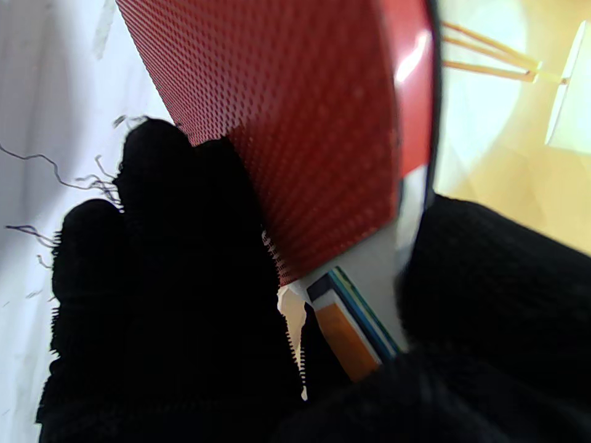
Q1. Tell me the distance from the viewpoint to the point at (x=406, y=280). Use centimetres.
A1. 7 centimetres

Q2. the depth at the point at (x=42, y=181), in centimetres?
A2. 17 centimetres

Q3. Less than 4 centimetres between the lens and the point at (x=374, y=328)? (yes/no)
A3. No

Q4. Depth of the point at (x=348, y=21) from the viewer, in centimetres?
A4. 5 centimetres

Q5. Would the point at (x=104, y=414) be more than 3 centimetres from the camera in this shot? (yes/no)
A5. Yes

